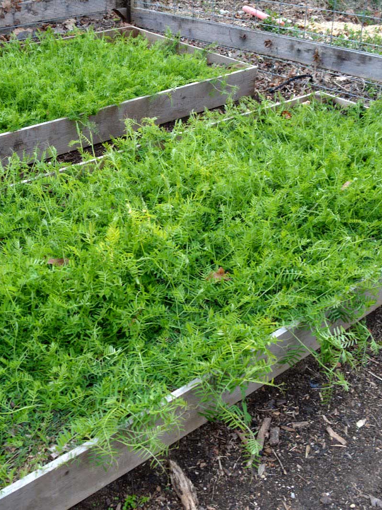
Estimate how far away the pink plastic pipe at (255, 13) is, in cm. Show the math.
Edge pixels: (242, 6), (268, 17)
Physical size ≈ 33.7 cm
Apparent size = √((268 − 242)² + (17 − 6)²) = 28 px
Focal length ≈ 540 px
Distance = focal length × physical size / apparent size = 540 × 33.7 / 28 = 649.9 cm
